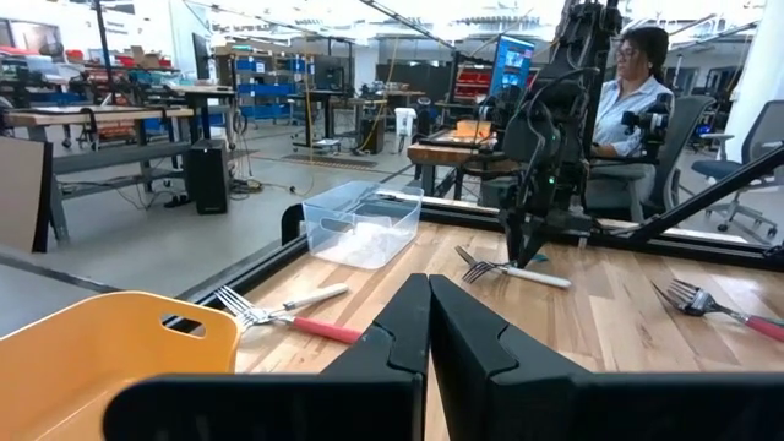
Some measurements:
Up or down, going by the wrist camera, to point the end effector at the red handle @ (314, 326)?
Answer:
down
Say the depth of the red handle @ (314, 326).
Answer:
41.6 centimetres
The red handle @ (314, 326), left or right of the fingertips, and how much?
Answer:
9.5 centimetres to the left
